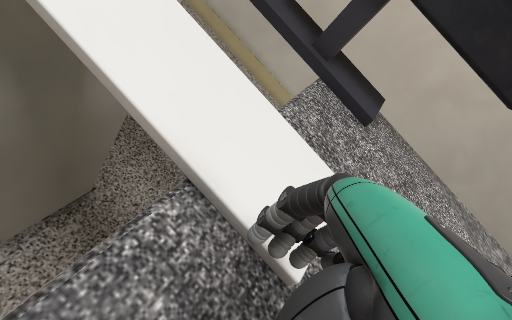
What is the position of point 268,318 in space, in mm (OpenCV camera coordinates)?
(10, 128, 251)

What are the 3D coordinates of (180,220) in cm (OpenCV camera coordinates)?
(-6.1, 4.9, 25.1)

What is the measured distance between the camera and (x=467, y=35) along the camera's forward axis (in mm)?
421

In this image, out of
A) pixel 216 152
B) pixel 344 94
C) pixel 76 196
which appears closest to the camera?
pixel 216 152

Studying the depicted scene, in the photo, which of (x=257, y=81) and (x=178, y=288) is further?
(x=257, y=81)

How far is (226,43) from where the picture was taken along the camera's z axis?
2410 millimetres

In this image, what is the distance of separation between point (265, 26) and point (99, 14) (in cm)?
210.1

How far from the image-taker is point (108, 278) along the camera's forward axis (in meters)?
0.201

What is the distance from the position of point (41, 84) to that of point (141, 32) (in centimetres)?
35.4

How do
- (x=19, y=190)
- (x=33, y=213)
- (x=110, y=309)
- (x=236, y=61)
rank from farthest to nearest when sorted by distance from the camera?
(x=236, y=61)
(x=33, y=213)
(x=19, y=190)
(x=110, y=309)

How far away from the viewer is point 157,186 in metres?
1.453

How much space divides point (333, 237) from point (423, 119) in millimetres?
2161

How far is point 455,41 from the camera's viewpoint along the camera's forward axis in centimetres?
43.1

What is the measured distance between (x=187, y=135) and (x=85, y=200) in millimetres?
1156

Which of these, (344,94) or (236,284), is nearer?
(236,284)

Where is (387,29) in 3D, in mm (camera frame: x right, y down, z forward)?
(785, -779, 1862)

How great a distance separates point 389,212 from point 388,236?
0.038 ft

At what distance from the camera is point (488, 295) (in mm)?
71

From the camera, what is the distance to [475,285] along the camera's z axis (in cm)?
7.3

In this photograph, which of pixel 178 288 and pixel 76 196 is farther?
pixel 76 196

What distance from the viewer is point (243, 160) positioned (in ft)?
0.992

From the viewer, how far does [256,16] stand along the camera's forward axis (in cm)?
221.7

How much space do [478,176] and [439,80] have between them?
67.6 cm
